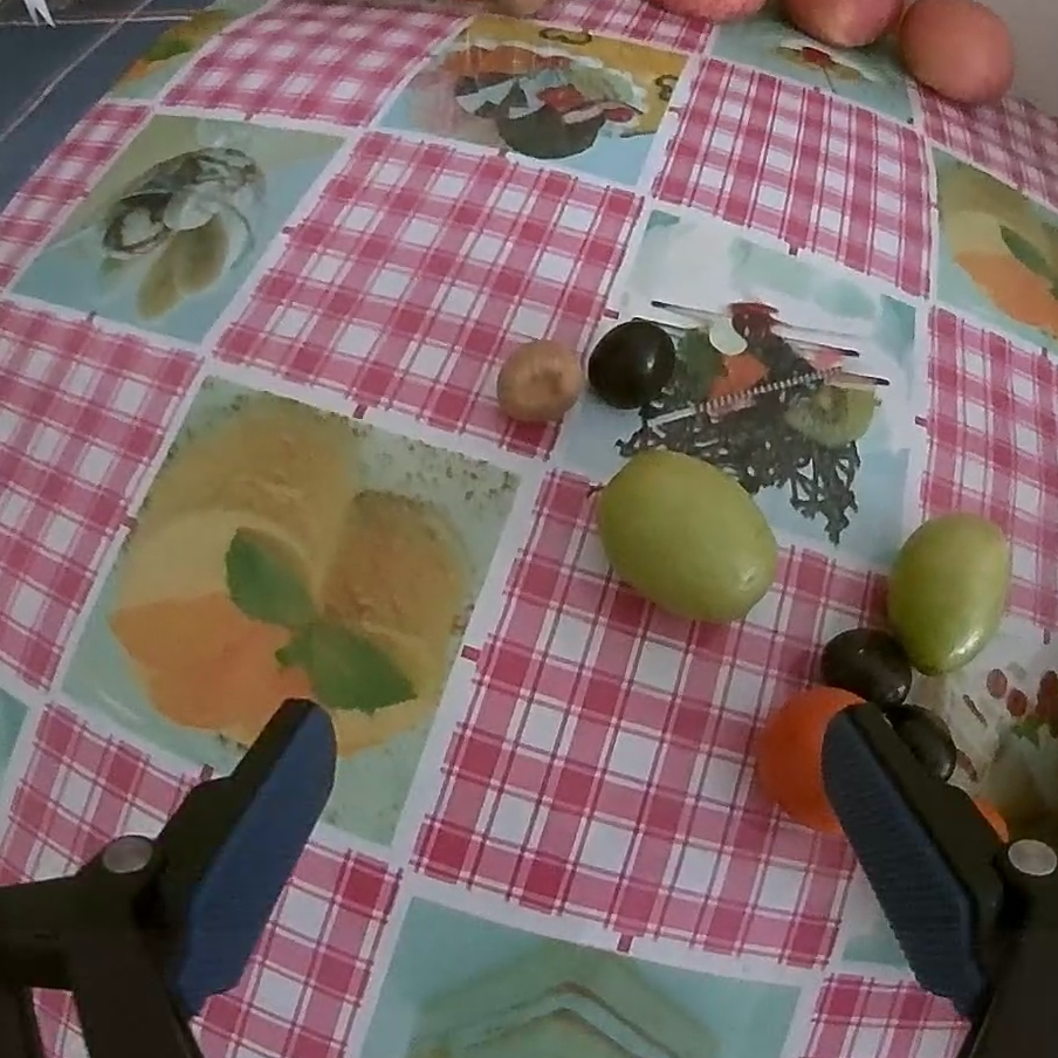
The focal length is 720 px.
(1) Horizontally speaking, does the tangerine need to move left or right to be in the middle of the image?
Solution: Left.
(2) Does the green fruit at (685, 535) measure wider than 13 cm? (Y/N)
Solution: N.
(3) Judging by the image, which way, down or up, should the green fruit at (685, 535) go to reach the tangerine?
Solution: Down.
